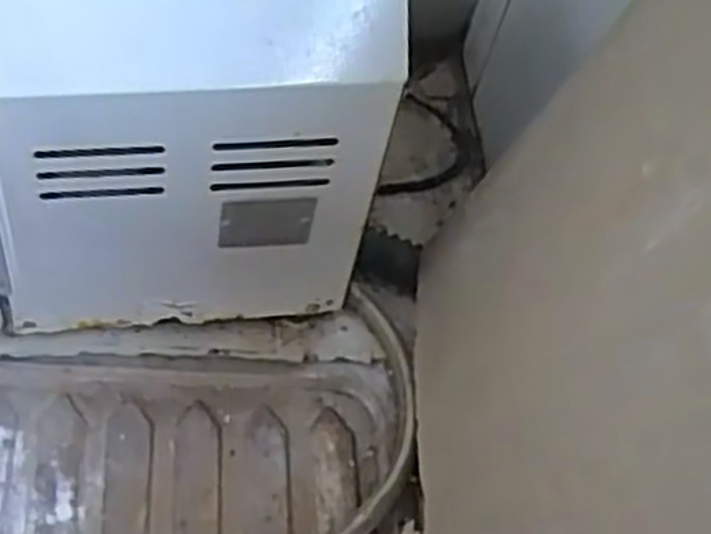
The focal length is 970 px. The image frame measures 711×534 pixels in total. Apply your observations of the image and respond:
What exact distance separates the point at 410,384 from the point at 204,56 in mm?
327

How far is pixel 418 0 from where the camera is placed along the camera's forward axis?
1055 mm

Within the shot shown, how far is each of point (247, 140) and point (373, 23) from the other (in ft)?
0.36

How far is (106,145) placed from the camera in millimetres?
632

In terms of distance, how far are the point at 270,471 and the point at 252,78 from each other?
313 mm

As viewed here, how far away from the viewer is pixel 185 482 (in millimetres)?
740

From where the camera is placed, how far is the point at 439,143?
1.00m

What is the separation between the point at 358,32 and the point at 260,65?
0.222 ft

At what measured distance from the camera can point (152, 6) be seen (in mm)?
618

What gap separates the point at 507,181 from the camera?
2.391 ft

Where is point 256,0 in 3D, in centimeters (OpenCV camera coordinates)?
(-6.5, -16.7, 62.0)

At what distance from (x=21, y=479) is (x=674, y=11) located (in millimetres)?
541

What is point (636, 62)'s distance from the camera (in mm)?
585

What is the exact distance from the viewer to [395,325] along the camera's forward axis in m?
0.86

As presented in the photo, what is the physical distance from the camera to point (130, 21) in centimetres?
61.6

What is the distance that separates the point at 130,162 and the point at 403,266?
12.35 inches

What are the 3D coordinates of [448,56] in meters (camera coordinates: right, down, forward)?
(0.095, -0.225, 1.092)

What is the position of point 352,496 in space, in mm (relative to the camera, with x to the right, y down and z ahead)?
(-4, 181, 757)
